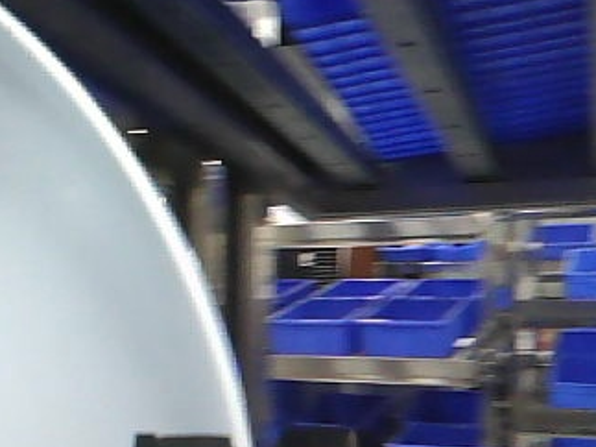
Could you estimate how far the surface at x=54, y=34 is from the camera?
Somewhere near 64.2 centimeters.
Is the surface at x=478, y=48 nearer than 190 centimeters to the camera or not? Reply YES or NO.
YES
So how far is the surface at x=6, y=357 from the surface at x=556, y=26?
I'd say 65.0 centimeters.
